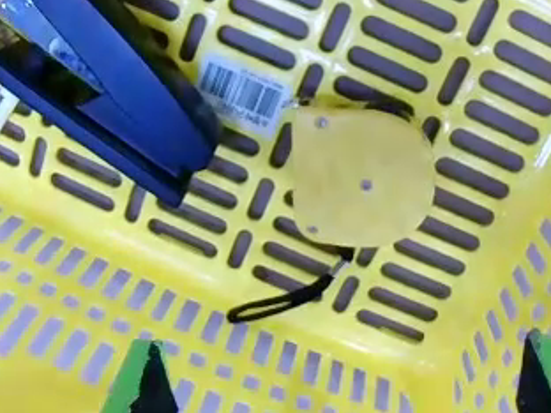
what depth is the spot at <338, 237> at about 26.3 cm
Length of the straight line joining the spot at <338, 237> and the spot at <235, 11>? about 10.3 cm
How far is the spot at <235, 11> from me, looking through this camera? about 25.7 cm
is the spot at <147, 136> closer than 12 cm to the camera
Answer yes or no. no
